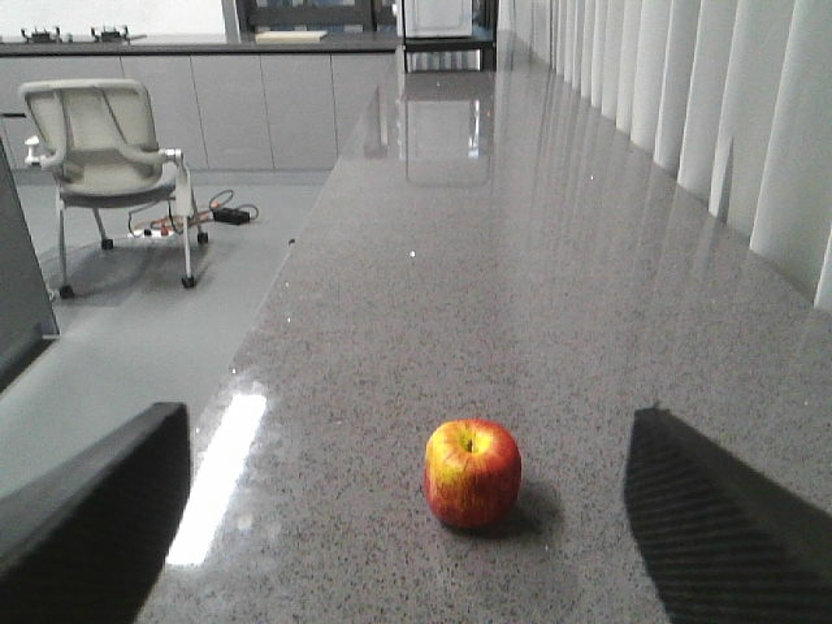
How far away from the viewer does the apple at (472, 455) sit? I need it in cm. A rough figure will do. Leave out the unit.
44
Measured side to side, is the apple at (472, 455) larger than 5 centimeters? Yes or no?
yes
